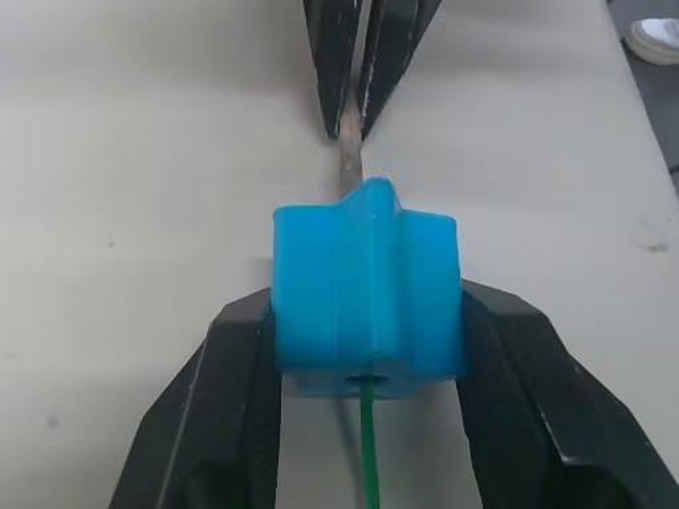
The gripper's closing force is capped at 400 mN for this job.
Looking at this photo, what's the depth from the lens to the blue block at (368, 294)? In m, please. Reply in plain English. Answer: Depth: 0.078 m.
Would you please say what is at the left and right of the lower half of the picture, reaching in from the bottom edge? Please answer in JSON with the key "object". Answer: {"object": "black gripper fingers"}
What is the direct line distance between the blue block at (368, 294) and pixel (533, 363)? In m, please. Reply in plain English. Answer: Just about 0.024 m.
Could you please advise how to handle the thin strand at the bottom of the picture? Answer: Keep it clear of the gripper fingers and avoid tugging it sharply, so that it doesn't snag.
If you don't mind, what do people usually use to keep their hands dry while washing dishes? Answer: Rubber gloves
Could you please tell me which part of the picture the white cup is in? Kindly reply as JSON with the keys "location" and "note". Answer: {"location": null, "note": "There is no white cup in view; the white item at the upper right edge looks like part of a shoe."}
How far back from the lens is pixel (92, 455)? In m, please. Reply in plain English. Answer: Maybe 0.085 m.
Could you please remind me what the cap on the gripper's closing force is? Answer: The closing force is capped at 400 mN.
